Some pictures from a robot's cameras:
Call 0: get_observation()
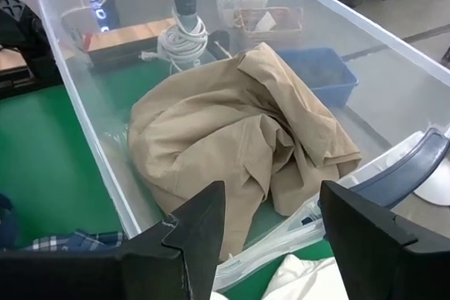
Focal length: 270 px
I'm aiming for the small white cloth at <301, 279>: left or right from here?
Going by the photo, right.
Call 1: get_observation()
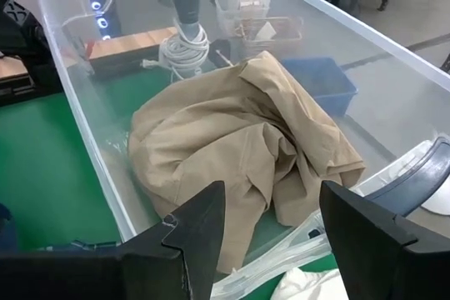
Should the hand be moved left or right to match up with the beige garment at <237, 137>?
Left.
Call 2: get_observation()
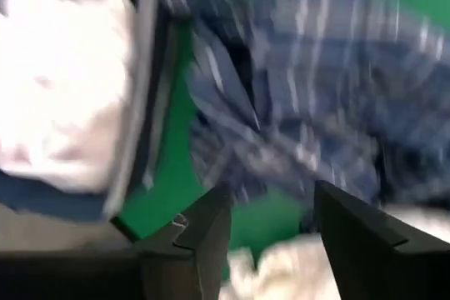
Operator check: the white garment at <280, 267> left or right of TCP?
Right.
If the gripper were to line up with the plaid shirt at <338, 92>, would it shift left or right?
Confirmed: right.
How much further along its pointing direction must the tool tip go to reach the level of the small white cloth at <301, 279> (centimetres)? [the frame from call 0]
Approximately 17.5 centimetres.
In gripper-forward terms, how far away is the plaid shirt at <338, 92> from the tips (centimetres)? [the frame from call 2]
17.0 centimetres in the pointing direction.
